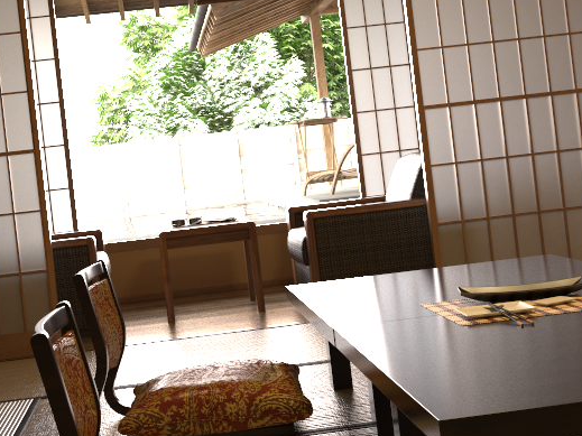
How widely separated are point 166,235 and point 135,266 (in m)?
1.17

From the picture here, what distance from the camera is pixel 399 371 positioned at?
2.08 metres

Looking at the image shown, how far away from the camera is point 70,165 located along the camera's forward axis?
645 cm

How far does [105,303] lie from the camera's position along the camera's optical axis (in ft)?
10.8

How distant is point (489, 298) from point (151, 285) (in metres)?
4.04

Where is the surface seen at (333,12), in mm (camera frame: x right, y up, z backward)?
(483, 2333, -11242)

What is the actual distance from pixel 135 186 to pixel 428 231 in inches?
301

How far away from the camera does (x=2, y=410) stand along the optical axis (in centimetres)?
371

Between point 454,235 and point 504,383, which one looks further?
point 454,235

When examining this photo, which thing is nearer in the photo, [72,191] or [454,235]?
[72,191]

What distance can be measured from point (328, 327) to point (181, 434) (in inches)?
22.6

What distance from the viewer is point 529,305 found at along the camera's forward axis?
2622 mm

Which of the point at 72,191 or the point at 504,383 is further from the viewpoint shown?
the point at 72,191

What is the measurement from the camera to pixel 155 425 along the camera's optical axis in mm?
2930

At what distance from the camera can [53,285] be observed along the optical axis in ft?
15.9

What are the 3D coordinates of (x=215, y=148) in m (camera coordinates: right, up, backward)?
(-0.96, 0.89, -12.65)

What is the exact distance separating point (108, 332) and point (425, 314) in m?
1.08

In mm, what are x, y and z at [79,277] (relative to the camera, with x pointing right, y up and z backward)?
(-631, -177, -2940)

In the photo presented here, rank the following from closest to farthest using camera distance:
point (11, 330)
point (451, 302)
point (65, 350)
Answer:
point (65, 350)
point (451, 302)
point (11, 330)

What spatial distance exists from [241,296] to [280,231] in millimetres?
618

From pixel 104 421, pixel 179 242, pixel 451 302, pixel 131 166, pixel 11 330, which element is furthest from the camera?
pixel 131 166

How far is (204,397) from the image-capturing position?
9.75ft

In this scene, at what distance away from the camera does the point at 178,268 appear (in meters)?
6.57
